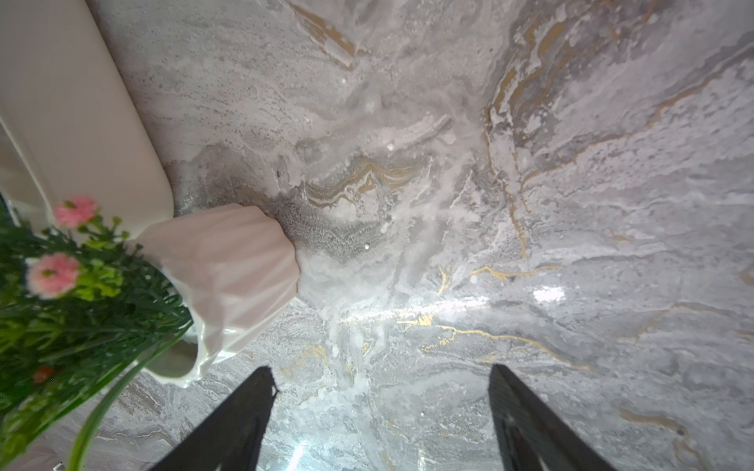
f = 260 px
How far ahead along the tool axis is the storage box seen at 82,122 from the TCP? 11.6 cm ahead.
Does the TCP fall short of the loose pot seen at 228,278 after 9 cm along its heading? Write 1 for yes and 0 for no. 0
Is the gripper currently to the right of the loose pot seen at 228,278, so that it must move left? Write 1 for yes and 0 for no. 1
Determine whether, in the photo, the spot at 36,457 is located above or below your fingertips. The spot at 36,457 appears below the fingertips in the photo.
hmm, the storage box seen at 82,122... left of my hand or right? Left, that's it.
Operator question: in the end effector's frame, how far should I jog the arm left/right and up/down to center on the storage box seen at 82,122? Go 19.1 cm left and 7.0 cm up.
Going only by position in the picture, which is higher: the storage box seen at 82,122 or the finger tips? The storage box seen at 82,122 is higher in the picture.
